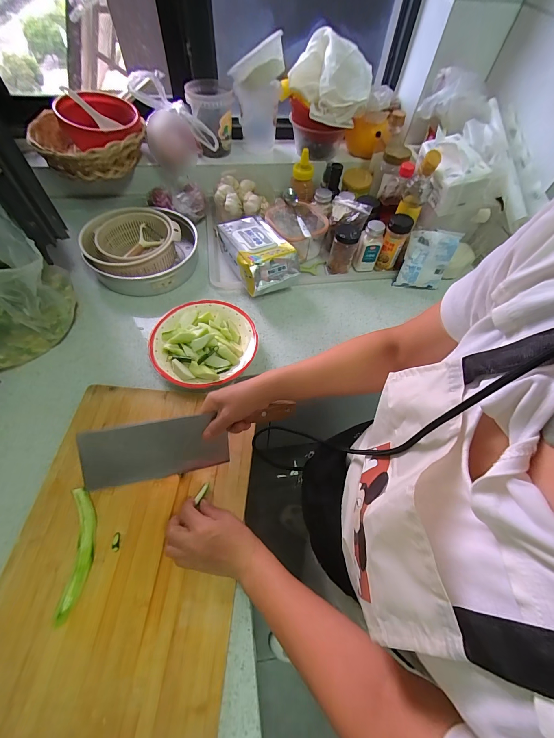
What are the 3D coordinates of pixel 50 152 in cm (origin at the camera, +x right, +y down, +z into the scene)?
(-50.0, -47.7, 65.5)

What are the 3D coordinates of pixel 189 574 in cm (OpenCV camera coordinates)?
(-12.1, 28.4, 41.1)

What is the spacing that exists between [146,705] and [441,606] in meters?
0.394

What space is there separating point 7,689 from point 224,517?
0.298 meters

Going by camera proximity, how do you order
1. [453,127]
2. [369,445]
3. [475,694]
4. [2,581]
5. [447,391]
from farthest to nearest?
[453,127] > [2,581] > [369,445] > [447,391] > [475,694]

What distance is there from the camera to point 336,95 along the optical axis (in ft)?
2.331

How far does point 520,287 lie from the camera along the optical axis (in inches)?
8.28

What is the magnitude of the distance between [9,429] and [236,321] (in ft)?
1.451

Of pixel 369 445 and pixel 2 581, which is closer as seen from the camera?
pixel 369 445

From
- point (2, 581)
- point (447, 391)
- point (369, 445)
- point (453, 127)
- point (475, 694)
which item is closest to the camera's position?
point (475, 694)

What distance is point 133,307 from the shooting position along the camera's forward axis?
0.668 m

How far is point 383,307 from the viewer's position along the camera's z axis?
71.8cm

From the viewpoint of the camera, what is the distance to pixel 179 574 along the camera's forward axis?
1.348 feet

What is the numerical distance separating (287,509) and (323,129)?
1240mm

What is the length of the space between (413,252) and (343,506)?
603 mm

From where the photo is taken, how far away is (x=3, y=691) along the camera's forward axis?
342mm

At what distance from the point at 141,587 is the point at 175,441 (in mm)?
195

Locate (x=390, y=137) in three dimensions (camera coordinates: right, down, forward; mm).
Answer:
(293, -598, 765)

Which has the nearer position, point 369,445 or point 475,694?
point 475,694

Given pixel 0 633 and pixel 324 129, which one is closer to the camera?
pixel 0 633

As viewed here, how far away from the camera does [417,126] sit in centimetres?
76.0

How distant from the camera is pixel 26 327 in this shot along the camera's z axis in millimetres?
559

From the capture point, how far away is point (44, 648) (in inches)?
14.26
